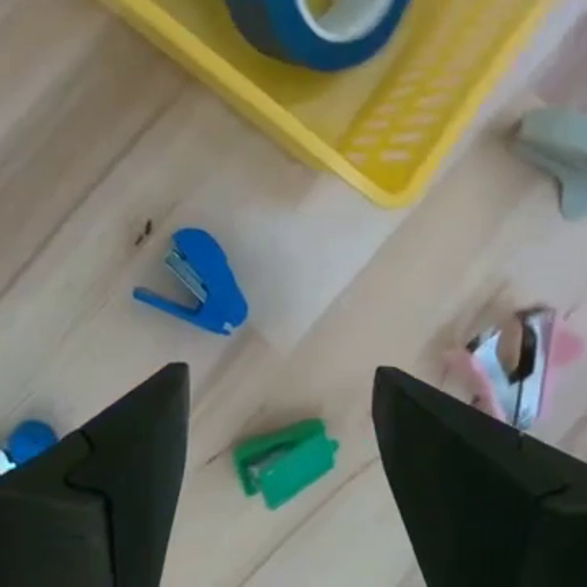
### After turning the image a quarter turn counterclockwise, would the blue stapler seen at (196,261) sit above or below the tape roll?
Below

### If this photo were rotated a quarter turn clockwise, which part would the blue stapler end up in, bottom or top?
Top

